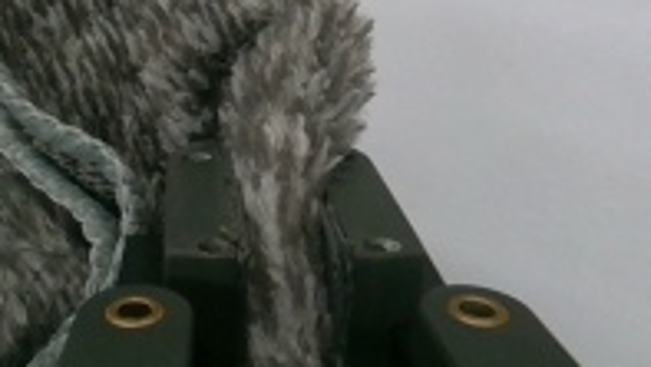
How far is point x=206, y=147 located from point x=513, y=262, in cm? The distance is about 12.4 centimetres.
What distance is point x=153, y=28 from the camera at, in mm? The camera is 119 millimetres from point x=153, y=28.
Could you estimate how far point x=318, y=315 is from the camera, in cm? Close to 8.6 centimetres.
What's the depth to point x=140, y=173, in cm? Somewhere near 10.8 centimetres.
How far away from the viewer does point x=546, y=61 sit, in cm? About 22.8 centimetres.
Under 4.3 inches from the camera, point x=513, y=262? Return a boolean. False
